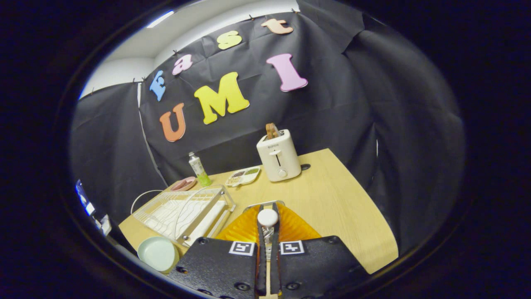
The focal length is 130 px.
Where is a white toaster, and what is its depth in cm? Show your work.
Location: (277, 153)
Edge pixels: (261, 162), (295, 150)
Span in pixels = sqrt((295 - 261)^2 + (162 - 150)^2) = 36 px
Real span: about 11.6 cm
Depth = focal length * real span / span in pixels = 130 * 11.6 / 36 = 41.9 cm
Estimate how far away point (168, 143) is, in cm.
85.3
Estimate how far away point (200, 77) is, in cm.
67.1
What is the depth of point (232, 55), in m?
0.601
